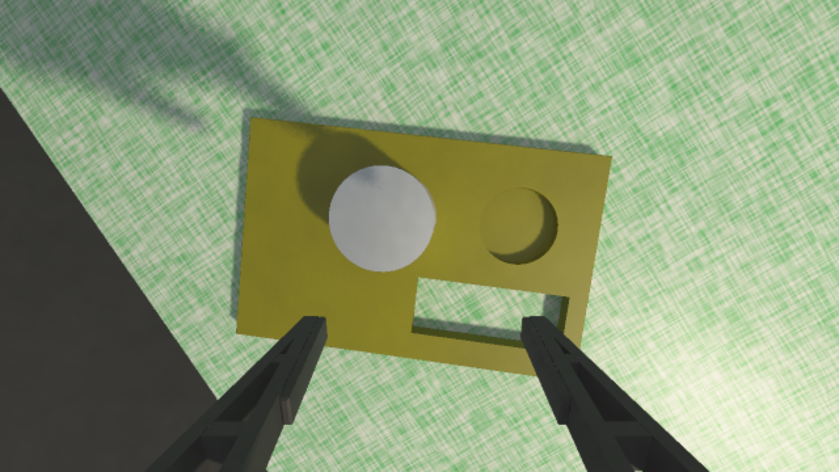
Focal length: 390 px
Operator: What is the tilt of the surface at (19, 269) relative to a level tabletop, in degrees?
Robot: 90°
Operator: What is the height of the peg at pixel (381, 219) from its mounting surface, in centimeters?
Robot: 3.3 centimetres
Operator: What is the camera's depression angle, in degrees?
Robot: 83°
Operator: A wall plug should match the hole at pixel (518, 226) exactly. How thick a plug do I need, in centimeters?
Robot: 4.3 centimetres
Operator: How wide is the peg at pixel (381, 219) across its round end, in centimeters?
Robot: 5.1 centimetres
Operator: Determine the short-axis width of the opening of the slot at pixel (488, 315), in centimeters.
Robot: 3.3 centimetres
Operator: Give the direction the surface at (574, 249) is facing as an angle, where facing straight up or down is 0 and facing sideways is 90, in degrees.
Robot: 0°
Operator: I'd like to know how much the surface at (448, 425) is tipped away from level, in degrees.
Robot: 0°
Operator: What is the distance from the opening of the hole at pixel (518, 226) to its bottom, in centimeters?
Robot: 0.8 centimetres
